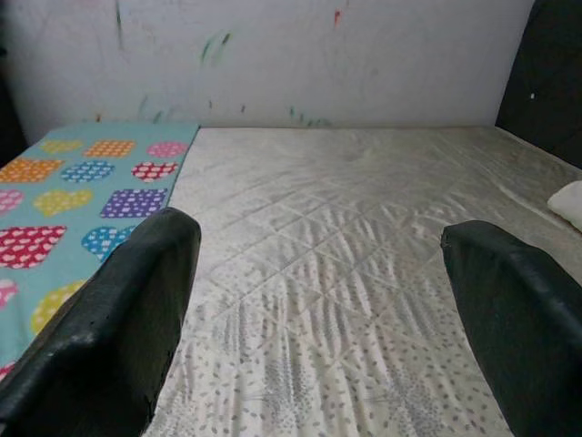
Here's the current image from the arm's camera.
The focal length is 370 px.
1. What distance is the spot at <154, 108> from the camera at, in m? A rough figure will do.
1.35 meters
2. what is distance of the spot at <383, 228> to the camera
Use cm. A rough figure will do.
82 centimeters
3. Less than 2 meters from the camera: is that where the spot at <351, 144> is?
Yes
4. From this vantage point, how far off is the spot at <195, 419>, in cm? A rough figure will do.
44 centimeters
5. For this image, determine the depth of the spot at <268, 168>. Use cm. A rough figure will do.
108 centimeters
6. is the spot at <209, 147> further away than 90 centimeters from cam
Yes
